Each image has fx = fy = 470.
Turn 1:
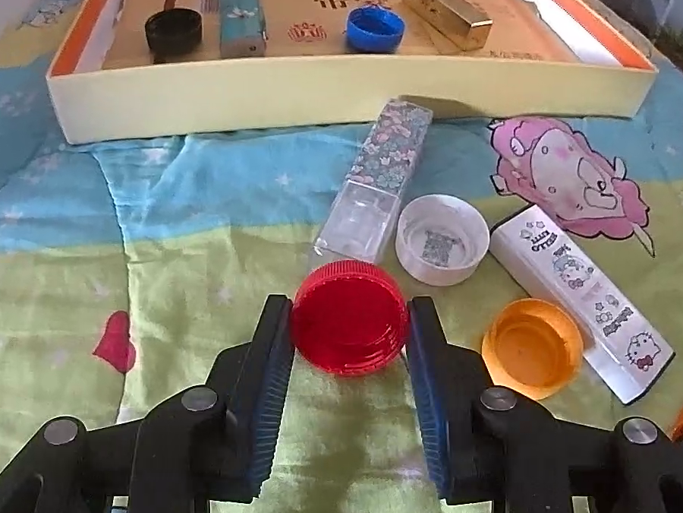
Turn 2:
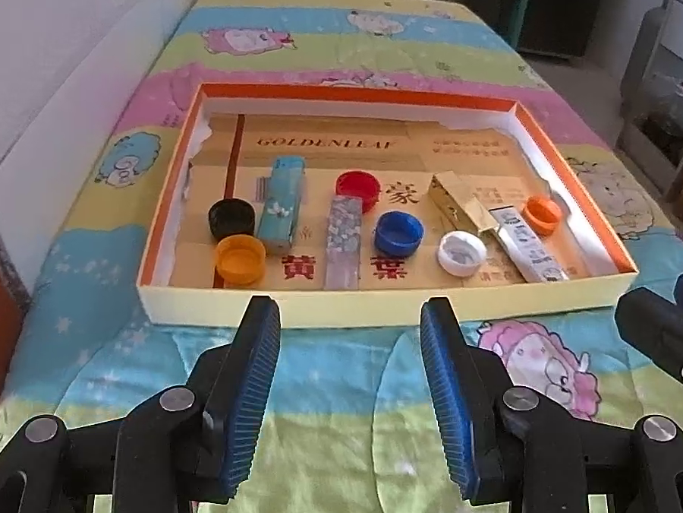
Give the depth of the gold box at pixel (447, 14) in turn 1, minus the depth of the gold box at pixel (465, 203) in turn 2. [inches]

-2.4

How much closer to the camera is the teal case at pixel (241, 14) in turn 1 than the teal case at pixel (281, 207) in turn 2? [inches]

2.8

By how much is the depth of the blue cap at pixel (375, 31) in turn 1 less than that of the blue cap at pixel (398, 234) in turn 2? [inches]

2.3

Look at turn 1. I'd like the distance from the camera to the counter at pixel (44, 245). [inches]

5.3

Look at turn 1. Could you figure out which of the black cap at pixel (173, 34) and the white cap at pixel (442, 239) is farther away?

black cap

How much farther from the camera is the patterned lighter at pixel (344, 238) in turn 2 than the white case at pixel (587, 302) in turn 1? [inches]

5.5

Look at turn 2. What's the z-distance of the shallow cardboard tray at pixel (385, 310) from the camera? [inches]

9.5

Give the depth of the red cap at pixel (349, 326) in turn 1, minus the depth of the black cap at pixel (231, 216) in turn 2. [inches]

-6.7

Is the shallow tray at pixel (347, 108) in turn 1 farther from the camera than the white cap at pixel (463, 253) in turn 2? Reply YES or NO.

NO.

